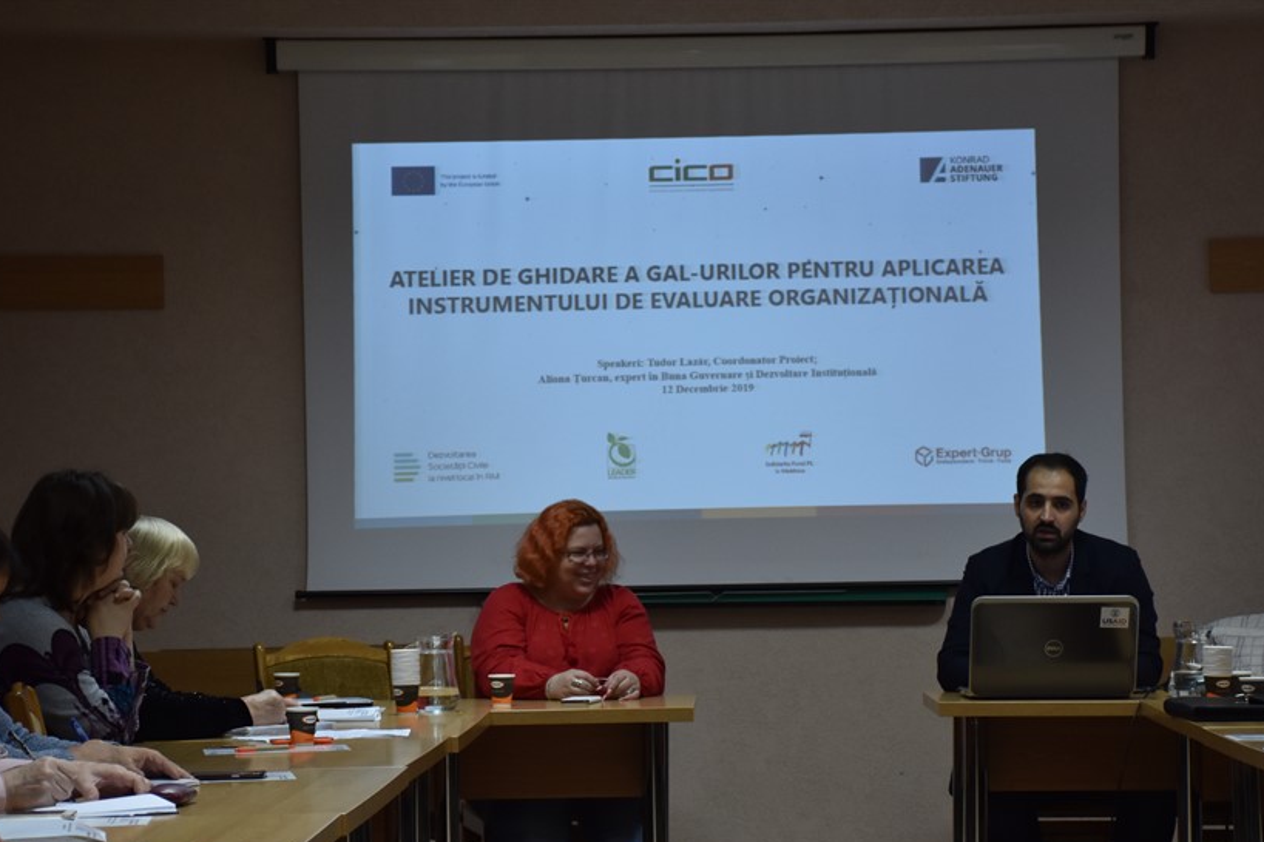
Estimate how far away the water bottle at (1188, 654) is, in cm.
986.0
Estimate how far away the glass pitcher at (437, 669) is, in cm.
976.0
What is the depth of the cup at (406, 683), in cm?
970.0
